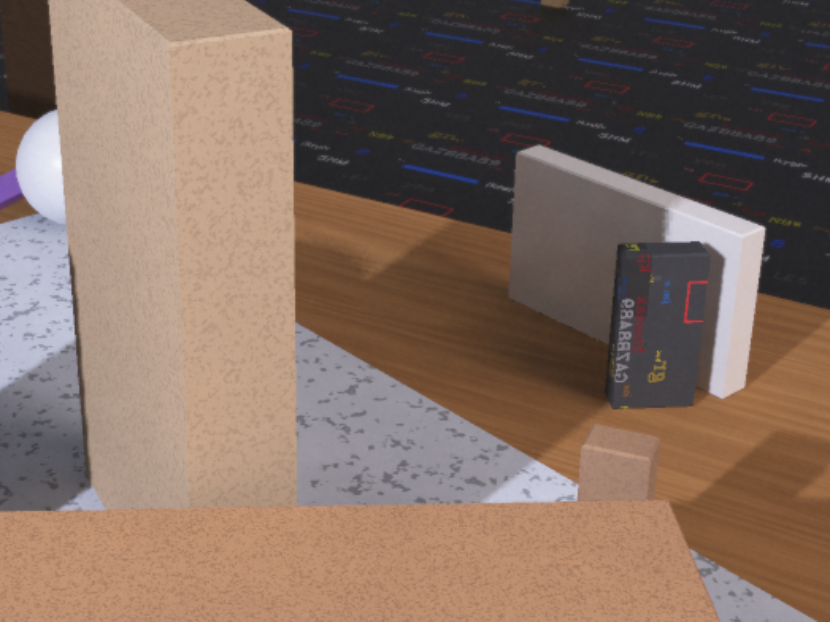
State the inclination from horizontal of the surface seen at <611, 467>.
90 degrees.
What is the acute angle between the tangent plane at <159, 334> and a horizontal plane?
90 degrees.
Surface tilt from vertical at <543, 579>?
90 degrees.
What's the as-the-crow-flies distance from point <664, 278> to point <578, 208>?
7 centimetres.
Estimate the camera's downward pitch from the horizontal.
27 degrees.
